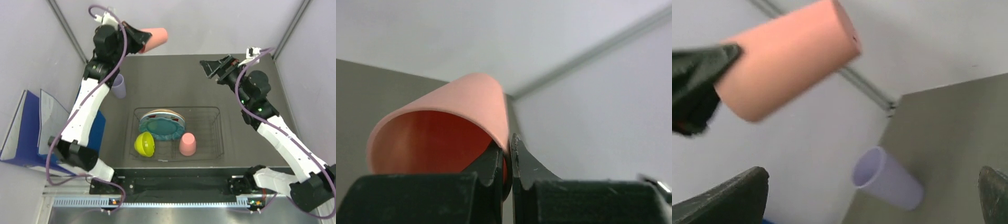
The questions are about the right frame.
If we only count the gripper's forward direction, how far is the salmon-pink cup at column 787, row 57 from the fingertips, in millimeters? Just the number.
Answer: 171
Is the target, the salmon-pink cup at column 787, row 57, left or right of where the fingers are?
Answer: left
